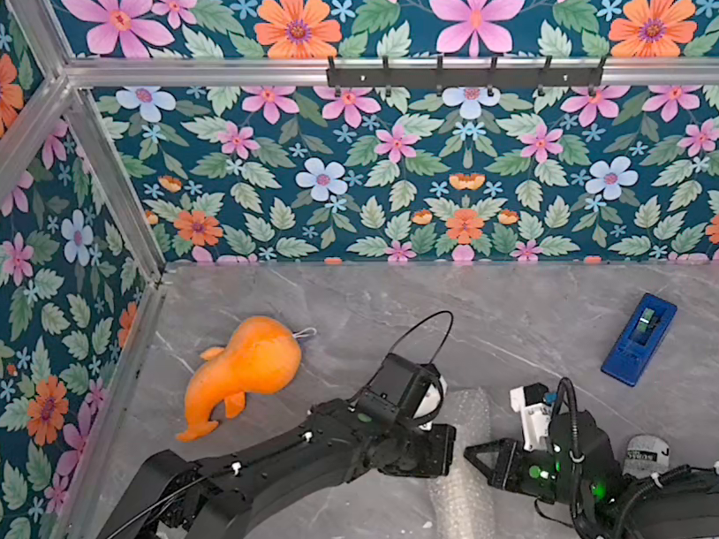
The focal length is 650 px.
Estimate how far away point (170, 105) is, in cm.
100.7
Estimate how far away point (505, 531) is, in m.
0.91
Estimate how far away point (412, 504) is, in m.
0.93
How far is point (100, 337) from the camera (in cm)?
110.6
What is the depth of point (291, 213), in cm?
117.2
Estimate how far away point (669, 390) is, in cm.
105.6
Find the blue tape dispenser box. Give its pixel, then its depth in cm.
(626, 361), 102.5 cm
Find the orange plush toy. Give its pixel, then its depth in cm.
(261, 355), 99.9 cm
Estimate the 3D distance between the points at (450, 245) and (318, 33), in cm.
45.5
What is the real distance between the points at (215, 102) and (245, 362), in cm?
40.9
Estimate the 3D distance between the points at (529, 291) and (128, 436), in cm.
72.0
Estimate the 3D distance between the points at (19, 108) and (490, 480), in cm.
80.8
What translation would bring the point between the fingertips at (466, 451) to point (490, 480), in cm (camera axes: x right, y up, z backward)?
2.5, -1.8, 9.0
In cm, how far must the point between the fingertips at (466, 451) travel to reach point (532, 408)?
12.0
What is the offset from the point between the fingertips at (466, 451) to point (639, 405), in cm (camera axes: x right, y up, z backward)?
28.2, 5.1, -12.0
